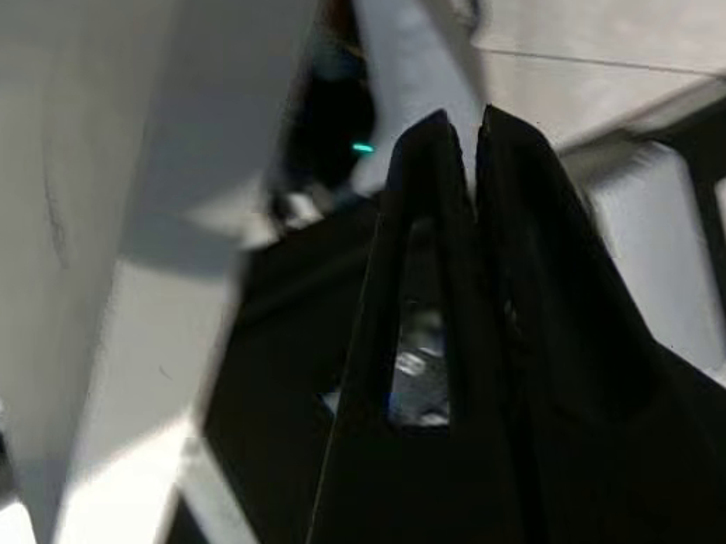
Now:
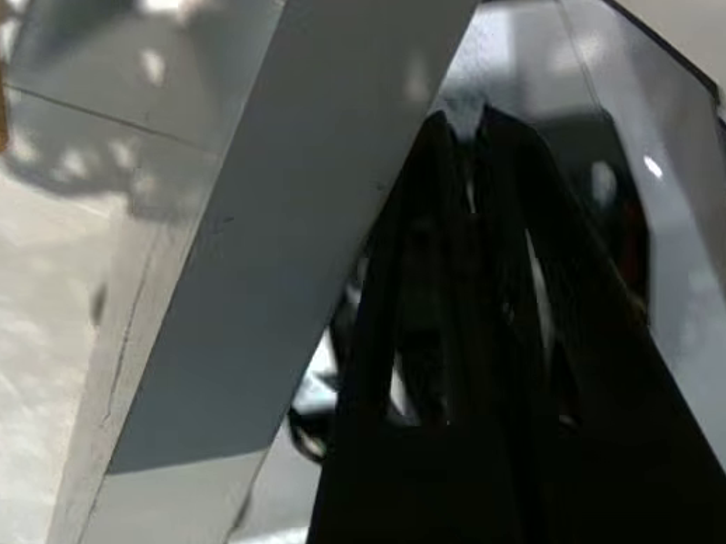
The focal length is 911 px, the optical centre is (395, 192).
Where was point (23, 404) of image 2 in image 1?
out of view
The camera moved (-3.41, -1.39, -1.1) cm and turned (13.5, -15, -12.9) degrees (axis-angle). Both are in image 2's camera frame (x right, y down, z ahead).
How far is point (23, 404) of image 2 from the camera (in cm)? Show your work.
Same point in image 1: out of view, so can't triangulate
Depth by eye ≈ 102.4 cm
